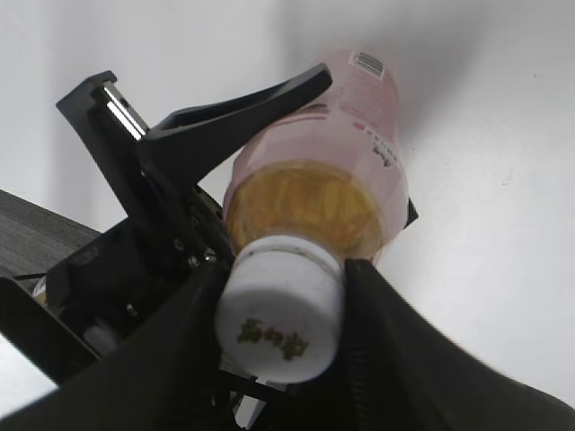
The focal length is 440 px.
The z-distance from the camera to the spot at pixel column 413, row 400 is 63mm.
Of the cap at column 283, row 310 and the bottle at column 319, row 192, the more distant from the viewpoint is the bottle.
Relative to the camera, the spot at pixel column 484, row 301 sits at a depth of 302mm.
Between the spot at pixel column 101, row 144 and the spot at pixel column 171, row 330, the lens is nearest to the spot at pixel column 171, row 330.
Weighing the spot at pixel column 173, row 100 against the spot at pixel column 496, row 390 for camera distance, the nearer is the spot at pixel column 496, row 390.
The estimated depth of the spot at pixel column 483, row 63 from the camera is 258mm.
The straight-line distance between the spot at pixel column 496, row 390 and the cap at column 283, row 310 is 40mm.
